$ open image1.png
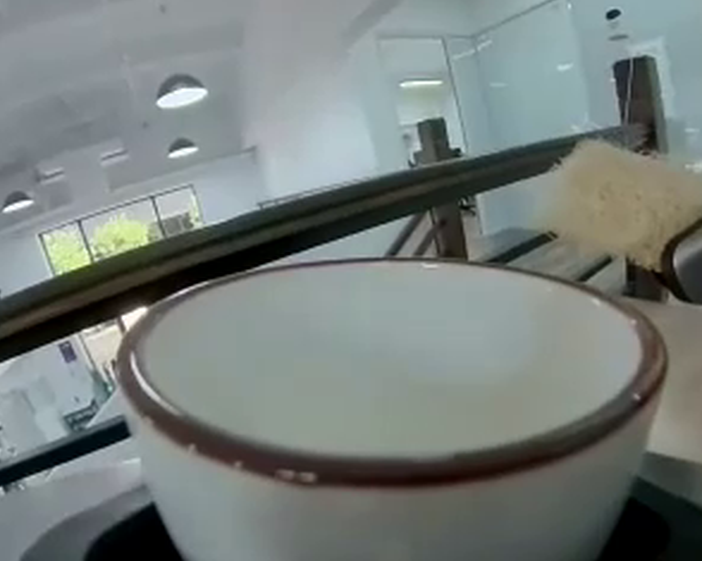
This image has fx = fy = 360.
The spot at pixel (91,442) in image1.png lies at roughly 45.5 cm from the camera.
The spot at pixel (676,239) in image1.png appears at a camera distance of 8.8 cm.
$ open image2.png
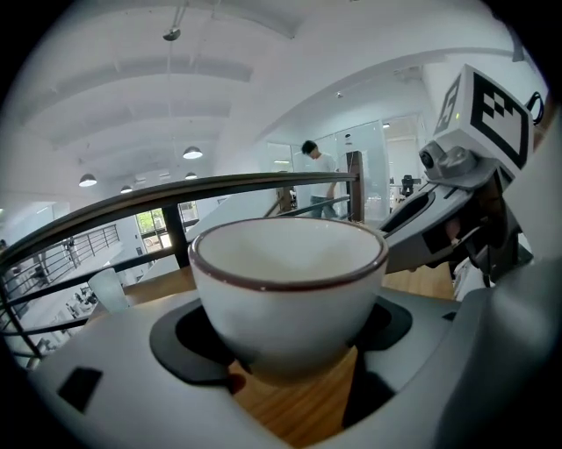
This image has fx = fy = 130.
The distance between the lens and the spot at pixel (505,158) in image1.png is 72.8 cm.
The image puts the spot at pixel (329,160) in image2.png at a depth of 146.5 cm.
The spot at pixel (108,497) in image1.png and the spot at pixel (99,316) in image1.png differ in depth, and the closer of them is the spot at pixel (108,497) in image1.png.
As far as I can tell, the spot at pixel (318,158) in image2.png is 153.9 cm from the camera.
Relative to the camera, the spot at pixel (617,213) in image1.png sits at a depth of 10.2 cm.
